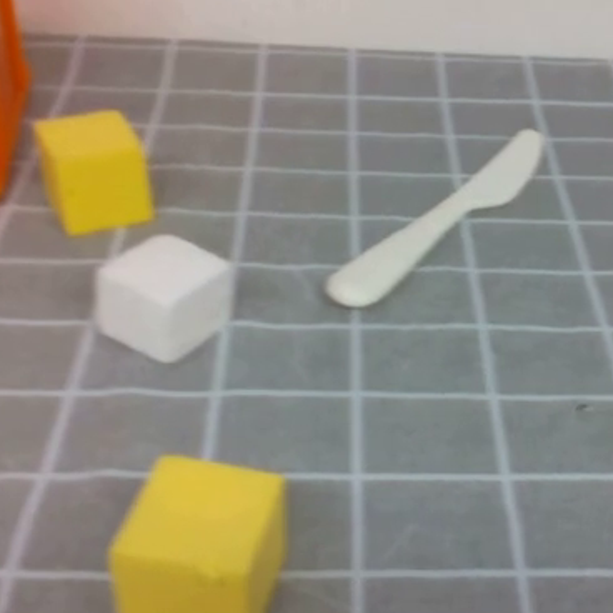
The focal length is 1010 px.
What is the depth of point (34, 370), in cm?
34.2
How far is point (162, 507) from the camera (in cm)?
25.5
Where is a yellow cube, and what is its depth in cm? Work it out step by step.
Position in the image: (197, 550)
Opposite edges: (115, 537), (278, 568)
Size in the image = √((278 − 115)² + (568 − 537)²) = 166 px
Actual size ≈ 4.4 cm
Distance = focal length × actual size ÷ size in the image = 1010 × 4.4 ÷ 166 = 26.8 cm
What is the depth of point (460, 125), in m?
0.50
